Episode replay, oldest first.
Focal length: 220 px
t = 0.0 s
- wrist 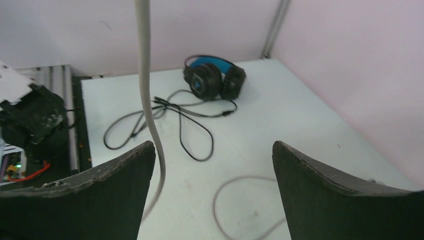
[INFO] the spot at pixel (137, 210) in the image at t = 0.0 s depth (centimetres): 11.7
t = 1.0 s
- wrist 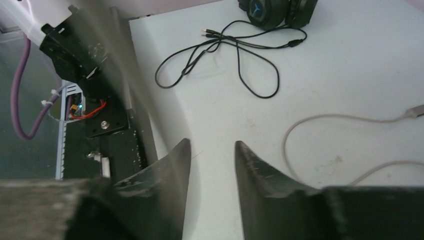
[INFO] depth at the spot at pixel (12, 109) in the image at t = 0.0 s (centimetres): 30.9
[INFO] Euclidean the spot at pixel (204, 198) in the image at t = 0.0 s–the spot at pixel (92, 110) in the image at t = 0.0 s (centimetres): 34.6
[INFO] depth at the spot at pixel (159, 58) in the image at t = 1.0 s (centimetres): 47.1
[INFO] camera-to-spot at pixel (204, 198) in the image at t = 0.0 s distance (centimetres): 42.5
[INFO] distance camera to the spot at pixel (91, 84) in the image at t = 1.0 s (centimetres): 35.9
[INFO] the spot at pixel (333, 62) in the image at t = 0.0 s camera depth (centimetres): 67.3
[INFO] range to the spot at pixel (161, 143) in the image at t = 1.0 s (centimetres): 35.9
